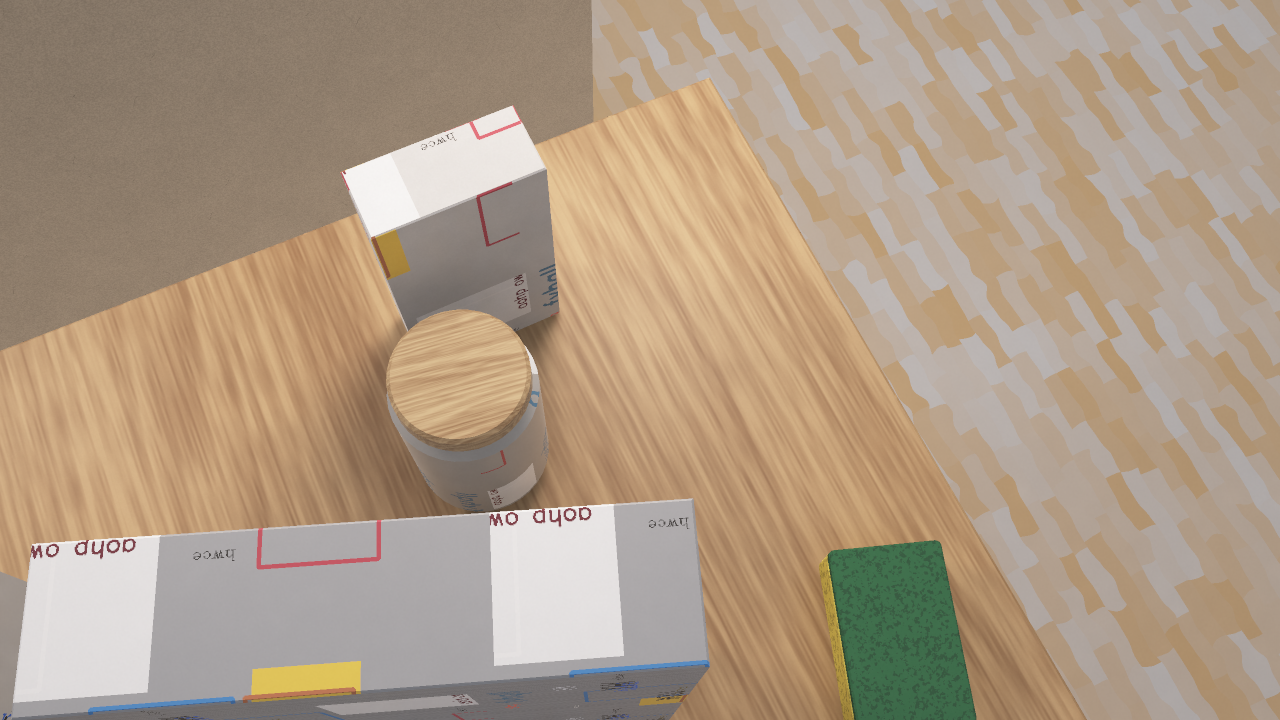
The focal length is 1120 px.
Question: Length of the straight line joining the jar at (x=469, y=409) and the box at (x=462, y=223) (mm)?
Answer: 88

Question: Camera-wise, the spot at pixel (x=458, y=628) or the box at (x=462, y=223), which is closer?
Answer: spot at pixel (x=458, y=628)

Question: Could you figure out which of the spot at pixel (x=938, y=269) and the jar at (x=469, y=409) is farther away?
Answer: spot at pixel (x=938, y=269)

Question: How far off is the spot at pixel (x=938, y=269) from the spot at pixel (x=458, y=628) (mm)?
Answer: 1137

Question: Depth difference? the spot at pixel (x=995, y=211) vs. the spot at pixel (x=447, y=411). (Unit: mm)
Answer: 892

